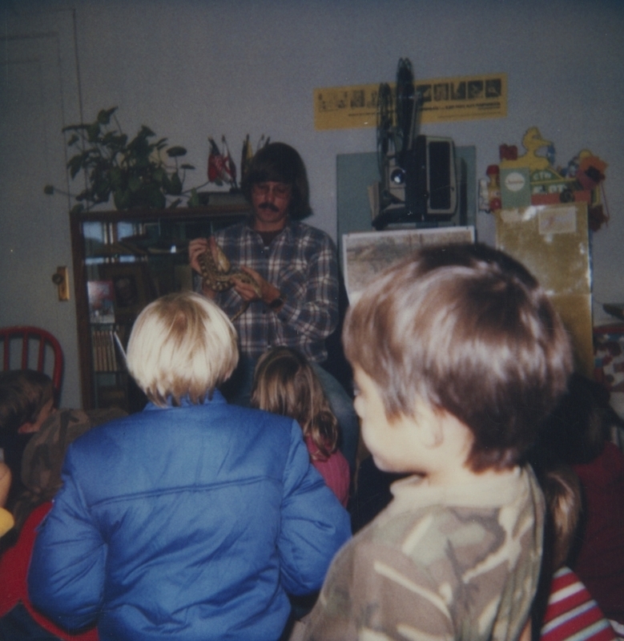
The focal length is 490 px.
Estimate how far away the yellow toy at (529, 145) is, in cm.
293.6
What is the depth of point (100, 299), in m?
3.018
